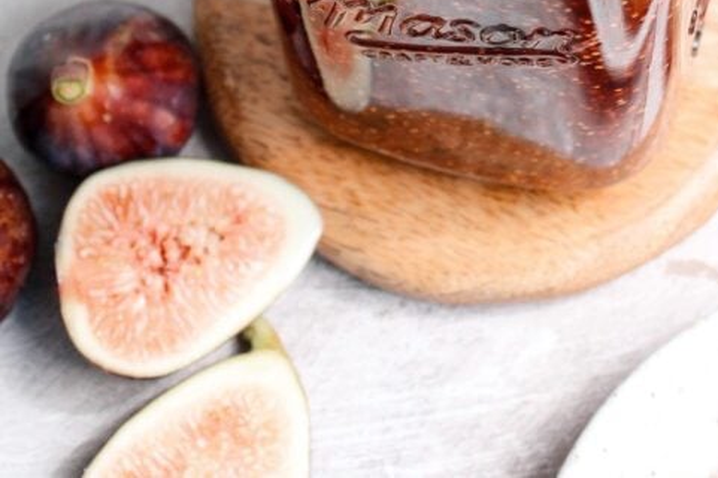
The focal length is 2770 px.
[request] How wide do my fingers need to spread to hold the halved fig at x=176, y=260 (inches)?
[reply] 1.5 in
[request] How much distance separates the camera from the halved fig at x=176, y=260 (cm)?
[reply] 53.5 cm
